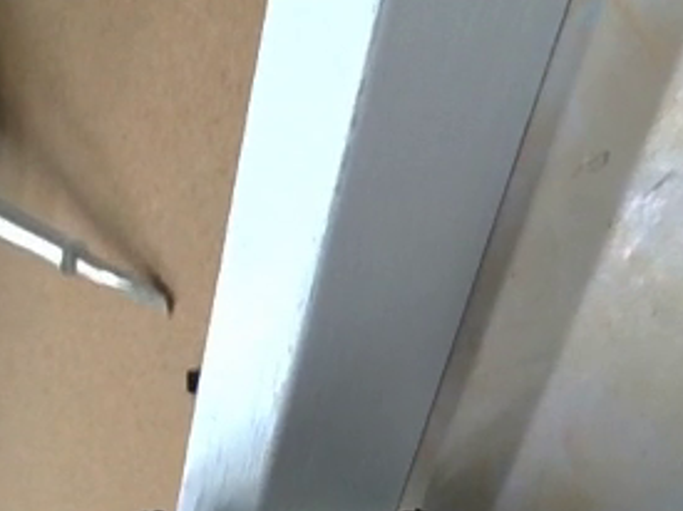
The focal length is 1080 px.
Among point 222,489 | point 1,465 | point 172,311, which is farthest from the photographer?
point 1,465

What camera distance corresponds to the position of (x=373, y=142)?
114mm

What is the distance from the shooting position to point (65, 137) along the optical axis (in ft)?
0.740

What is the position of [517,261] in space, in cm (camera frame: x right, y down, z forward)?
(2.0, 0.1, 12.6)

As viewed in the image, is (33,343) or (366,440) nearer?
(366,440)

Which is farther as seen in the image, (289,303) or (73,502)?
(73,502)

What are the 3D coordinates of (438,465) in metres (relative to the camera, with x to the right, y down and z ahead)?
(0.013, 0.028, 0.142)

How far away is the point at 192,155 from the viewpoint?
182 millimetres

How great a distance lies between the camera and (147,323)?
205mm

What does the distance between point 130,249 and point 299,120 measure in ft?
0.318

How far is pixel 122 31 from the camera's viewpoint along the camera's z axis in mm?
198

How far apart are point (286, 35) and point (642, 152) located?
0.129 ft

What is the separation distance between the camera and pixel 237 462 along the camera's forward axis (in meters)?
0.138

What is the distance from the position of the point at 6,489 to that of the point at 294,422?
187mm

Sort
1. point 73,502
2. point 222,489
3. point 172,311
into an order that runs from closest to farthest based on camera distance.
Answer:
point 222,489, point 172,311, point 73,502

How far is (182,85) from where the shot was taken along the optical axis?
18.2cm

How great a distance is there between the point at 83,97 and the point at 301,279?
0.109 m

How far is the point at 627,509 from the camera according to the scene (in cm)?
11.7

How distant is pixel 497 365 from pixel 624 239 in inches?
0.99

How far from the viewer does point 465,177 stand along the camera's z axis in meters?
0.122

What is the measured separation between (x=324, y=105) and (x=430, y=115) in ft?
0.037

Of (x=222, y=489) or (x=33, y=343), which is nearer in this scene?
(x=222, y=489)

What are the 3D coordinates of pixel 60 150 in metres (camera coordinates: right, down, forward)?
(-0.059, -0.022, 0.228)
